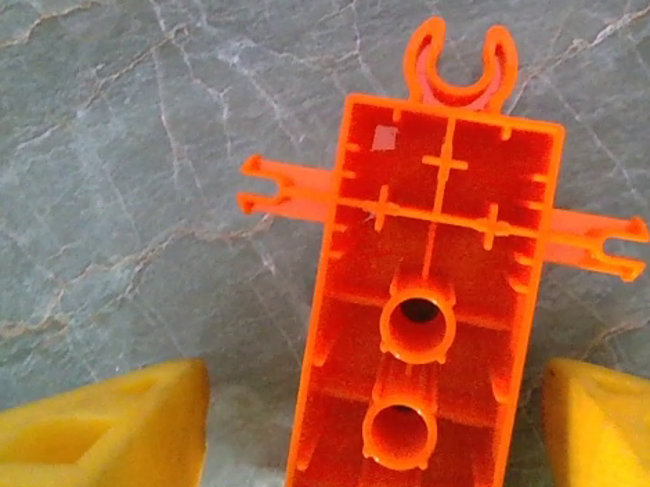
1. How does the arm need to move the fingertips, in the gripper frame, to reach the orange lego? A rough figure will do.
9 mm to the right; 35 mm up; 2 mm back
